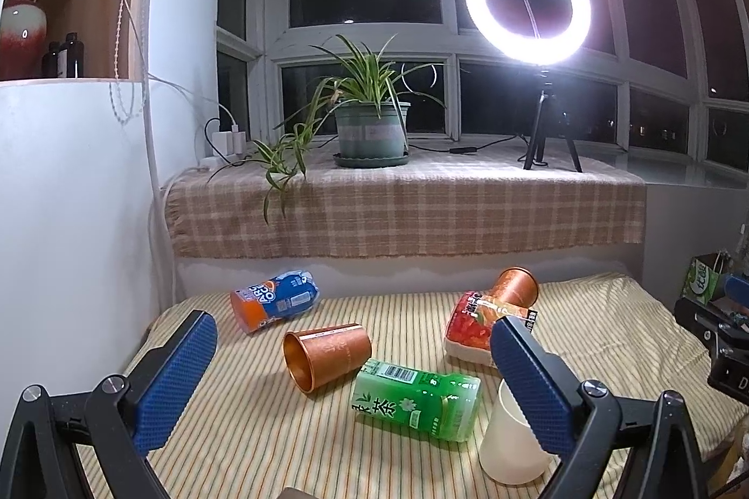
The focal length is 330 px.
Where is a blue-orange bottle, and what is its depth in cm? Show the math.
Location: (277, 299)
Endpoints: (269, 280), (282, 320)
Size in the image = sqrt((282 - 269)**2 + (320 - 280)**2) = 42 px
Physical size ~ 5.9 cm
Distance = focal length * physical size / size in the image = 330 * 5.9 / 42 = 46.4 cm
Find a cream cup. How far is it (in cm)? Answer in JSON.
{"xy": [511, 442], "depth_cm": 18.4}
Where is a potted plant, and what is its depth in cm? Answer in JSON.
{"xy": [371, 124], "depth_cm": 55.9}
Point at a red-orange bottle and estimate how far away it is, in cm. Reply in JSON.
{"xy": [473, 331], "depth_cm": 32.7}
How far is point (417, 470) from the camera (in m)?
0.227
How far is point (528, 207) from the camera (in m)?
0.489
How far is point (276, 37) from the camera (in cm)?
107.9
